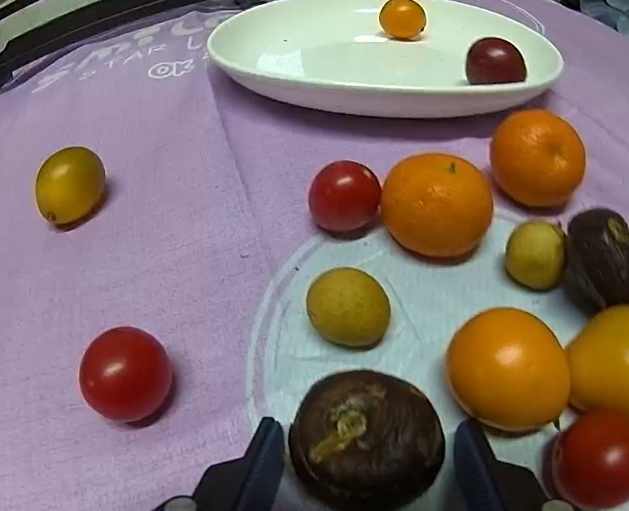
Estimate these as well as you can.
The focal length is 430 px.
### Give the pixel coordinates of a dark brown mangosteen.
(366, 442)

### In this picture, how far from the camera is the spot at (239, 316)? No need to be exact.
That's 15 centimeters.

